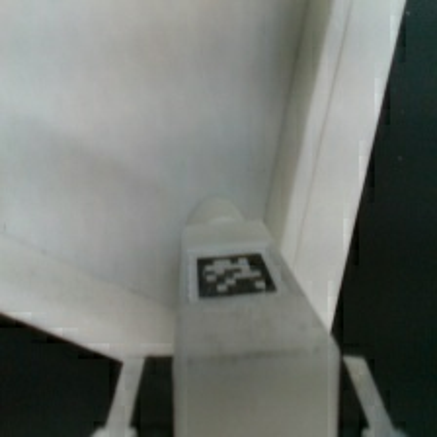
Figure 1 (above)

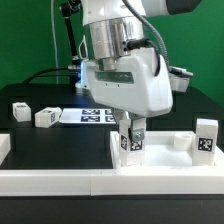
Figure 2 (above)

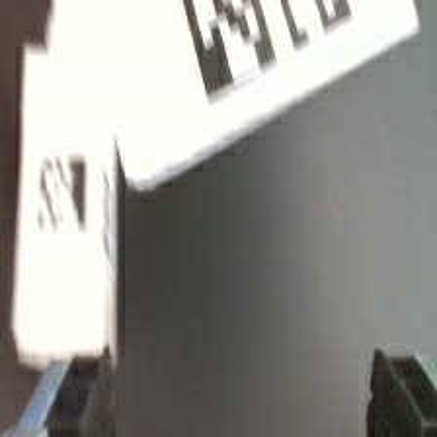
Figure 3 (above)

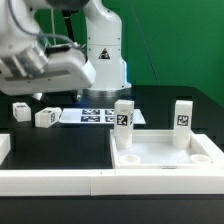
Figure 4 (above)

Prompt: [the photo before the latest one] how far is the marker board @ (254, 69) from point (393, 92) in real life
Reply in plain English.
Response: Around 3.6 in, point to point.

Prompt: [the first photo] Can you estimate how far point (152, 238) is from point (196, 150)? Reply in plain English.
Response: Best guess: 1.2 in.

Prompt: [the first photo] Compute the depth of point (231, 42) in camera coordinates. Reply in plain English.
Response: 5.4 in.

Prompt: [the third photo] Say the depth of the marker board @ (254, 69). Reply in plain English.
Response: Somewhere near 7.2 in.

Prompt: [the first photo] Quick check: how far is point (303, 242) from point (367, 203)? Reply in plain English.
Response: Looks like 2.1 in.

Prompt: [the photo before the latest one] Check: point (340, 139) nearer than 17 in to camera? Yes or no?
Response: Yes.

